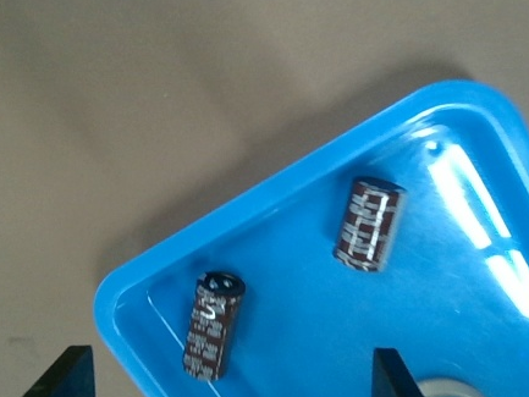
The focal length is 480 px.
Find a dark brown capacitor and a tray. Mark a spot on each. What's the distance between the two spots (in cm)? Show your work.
Dark brown capacitor: at (219, 290), depth ≈ 27.2 cm
Tray: at (494, 299), depth ≈ 27.8 cm
Gap in the image plane ≈ 16.2 cm
Depth gap = 27.8 − 27.2 = 0.6 cm
Straight-line distance = √(gap in the image plane² + depth gap²) = √(16.2² + 0.6²) = 16.2 cm
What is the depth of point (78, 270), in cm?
31.2
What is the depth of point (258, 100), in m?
0.266
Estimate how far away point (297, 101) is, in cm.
26.4
